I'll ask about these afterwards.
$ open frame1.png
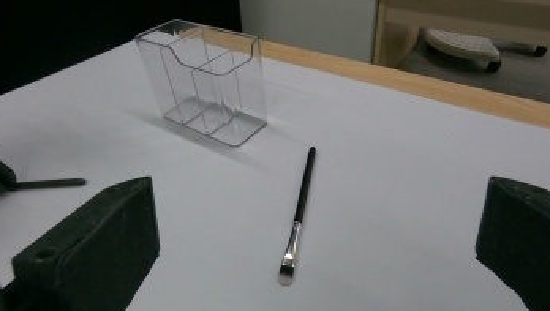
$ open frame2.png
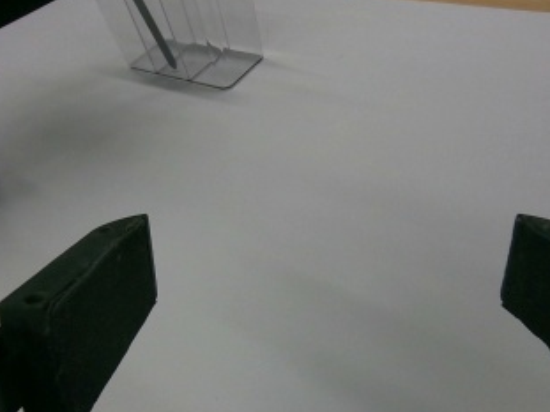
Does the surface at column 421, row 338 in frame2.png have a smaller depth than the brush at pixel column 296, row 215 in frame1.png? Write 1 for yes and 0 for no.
1
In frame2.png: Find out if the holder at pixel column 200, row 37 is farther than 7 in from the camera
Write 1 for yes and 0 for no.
1
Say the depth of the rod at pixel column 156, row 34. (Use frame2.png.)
12.5 in
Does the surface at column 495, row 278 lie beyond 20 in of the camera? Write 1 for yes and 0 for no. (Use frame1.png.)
0
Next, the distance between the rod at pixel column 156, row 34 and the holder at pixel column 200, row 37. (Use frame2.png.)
1.9 in
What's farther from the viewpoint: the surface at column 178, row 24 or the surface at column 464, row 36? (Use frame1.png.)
the surface at column 464, row 36
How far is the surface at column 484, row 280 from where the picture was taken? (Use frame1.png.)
9.1 in
